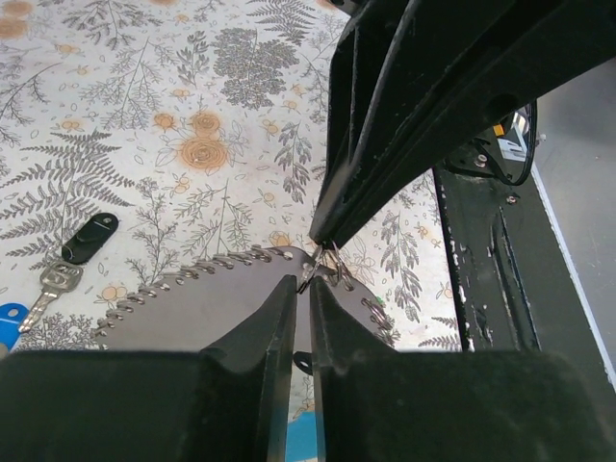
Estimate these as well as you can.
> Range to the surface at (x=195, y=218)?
309 mm.
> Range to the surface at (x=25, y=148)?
313 mm.
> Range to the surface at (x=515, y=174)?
415 mm.
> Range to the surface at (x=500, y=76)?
92 mm.
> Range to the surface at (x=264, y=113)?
396 mm.
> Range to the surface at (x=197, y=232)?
303 mm.
